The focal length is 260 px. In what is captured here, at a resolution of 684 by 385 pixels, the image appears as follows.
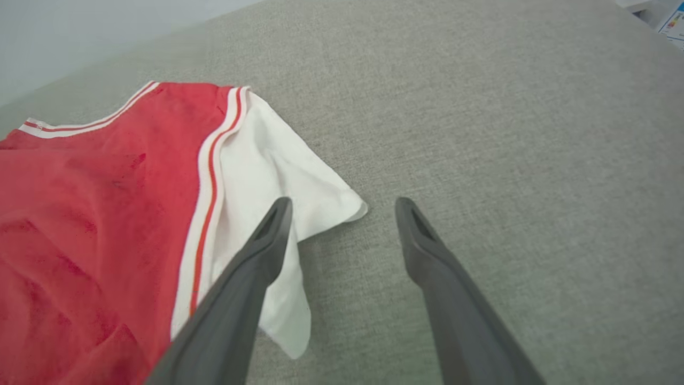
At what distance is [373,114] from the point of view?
167mm

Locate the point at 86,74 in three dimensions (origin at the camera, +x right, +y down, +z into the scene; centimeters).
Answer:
(-30.3, -13.7, 29.7)

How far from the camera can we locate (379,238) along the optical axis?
131 millimetres

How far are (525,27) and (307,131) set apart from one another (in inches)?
7.03

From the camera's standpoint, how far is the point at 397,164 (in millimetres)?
148

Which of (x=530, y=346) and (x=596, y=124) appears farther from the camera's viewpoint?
(x=596, y=124)

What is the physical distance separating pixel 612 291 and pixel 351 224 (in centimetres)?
11.7

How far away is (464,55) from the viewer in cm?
18.0

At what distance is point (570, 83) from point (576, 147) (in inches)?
1.97

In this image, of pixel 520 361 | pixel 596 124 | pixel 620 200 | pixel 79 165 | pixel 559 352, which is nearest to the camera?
pixel 520 361

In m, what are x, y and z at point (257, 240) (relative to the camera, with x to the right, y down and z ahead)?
(-0.026, 0.016, 0.083)

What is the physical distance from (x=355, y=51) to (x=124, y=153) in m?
0.182

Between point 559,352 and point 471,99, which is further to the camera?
point 471,99

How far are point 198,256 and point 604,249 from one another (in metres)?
0.188

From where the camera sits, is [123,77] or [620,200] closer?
[620,200]

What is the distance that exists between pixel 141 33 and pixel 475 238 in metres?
0.596

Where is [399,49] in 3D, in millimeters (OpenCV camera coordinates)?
(45, -104, 194)

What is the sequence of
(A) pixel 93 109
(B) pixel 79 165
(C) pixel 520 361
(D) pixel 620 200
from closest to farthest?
(C) pixel 520 361
(D) pixel 620 200
(B) pixel 79 165
(A) pixel 93 109

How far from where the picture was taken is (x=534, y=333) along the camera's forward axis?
104mm

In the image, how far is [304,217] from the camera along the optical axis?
13.1 centimetres

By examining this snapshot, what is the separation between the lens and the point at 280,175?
144 mm

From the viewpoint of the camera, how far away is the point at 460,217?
0.422 feet

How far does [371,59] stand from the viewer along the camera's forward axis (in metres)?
0.194
